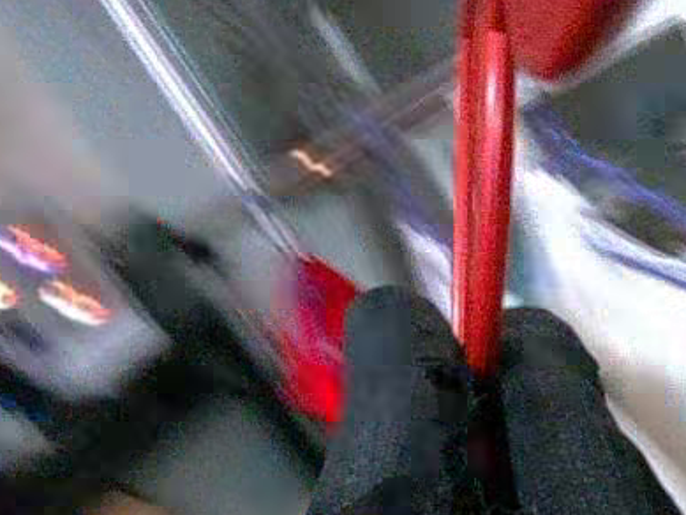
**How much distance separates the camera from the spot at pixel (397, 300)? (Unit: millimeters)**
87 millimeters

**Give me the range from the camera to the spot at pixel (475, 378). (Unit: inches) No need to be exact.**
3 inches

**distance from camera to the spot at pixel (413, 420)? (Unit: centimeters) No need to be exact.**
7 centimeters

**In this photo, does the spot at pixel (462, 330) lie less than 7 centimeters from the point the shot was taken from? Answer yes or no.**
no

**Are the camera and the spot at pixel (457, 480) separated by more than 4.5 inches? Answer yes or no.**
no

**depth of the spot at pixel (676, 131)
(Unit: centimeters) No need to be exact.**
85 centimeters

